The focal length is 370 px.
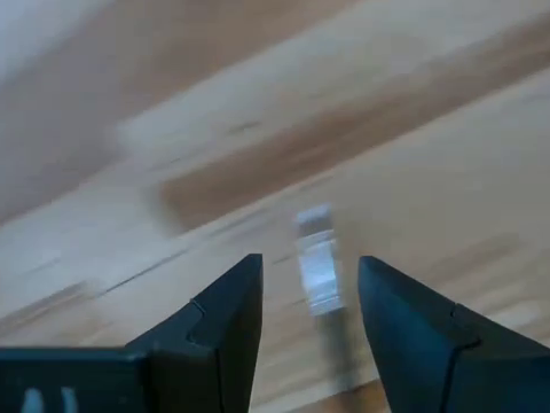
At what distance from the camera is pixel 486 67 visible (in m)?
0.115

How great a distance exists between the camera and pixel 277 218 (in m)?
0.131

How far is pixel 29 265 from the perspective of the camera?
14.1cm

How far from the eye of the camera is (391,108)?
4.71 inches

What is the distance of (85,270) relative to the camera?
14.0cm

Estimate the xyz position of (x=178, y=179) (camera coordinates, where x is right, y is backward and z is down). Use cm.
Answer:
(-3.3, -12.9, -0.9)

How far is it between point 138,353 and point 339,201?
102 millimetres

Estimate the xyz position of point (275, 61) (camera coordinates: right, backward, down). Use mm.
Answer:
(0, -117, -46)

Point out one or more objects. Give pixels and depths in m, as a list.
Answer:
- blurred silver ferrule (315, 270): 0.136 m

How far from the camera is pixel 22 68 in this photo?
121 millimetres

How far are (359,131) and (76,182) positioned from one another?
99 millimetres

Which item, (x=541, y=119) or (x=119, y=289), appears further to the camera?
(x=119, y=289)

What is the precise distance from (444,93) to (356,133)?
3.0 centimetres

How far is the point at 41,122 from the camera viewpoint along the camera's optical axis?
12.6 centimetres

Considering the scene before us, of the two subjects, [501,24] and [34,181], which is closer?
[501,24]

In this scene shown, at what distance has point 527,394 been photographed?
0.145 ft
